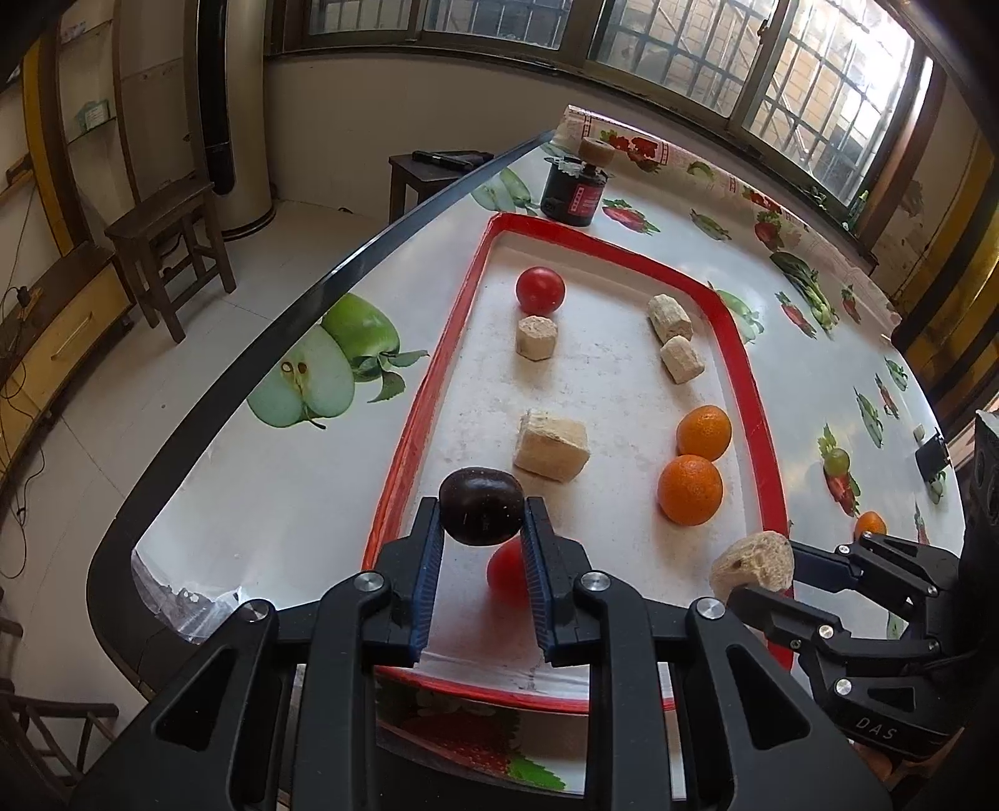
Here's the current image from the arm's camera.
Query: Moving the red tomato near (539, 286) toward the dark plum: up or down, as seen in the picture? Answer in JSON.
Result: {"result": "down"}
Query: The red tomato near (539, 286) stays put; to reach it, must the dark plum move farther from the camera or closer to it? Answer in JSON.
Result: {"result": "farther"}
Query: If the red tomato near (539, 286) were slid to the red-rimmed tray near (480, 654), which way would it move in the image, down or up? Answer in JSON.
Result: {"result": "down"}
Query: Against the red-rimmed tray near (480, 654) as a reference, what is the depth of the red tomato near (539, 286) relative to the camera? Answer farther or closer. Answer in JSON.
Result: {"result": "farther"}
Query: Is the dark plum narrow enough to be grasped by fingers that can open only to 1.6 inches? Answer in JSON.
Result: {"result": true}
